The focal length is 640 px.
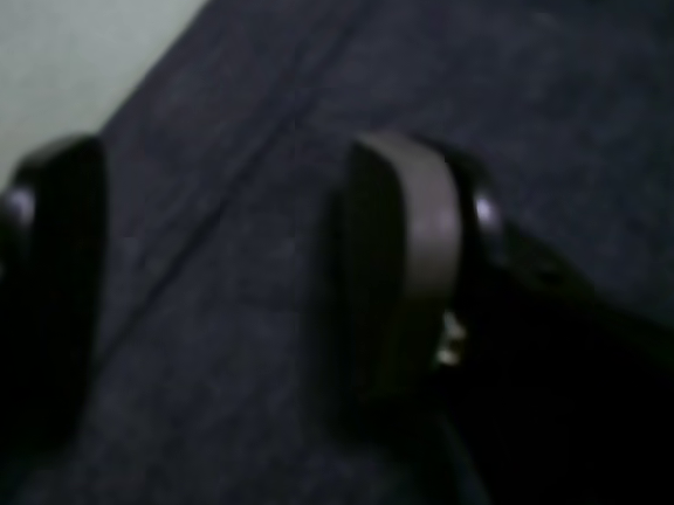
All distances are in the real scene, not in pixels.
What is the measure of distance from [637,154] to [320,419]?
7.6cm

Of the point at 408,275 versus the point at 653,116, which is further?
the point at 653,116

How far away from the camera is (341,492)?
10.4 centimetres

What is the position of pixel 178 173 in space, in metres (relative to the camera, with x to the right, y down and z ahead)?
(-0.029, -0.014, 0.113)

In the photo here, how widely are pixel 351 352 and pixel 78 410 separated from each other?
0.046m

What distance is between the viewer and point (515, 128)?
0.411ft

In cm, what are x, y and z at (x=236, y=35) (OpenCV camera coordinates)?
(-2.0, -4.3, 12.2)

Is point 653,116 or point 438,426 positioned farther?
point 653,116

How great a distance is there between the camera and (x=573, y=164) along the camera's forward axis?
125mm

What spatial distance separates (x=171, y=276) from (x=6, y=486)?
0.141 ft

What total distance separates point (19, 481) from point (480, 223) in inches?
3.19

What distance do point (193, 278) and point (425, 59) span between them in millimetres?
62

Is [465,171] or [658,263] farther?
[658,263]

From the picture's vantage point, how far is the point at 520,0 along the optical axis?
5.18 inches

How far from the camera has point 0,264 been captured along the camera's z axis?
0.248ft

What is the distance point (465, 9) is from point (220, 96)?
2.05 inches

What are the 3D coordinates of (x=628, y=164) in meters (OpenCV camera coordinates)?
(0.053, -0.017, 0.126)

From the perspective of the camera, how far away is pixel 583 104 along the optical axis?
0.420 ft

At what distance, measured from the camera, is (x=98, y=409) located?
0.335ft

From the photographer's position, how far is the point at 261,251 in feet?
0.368

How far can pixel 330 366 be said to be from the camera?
0.357 ft
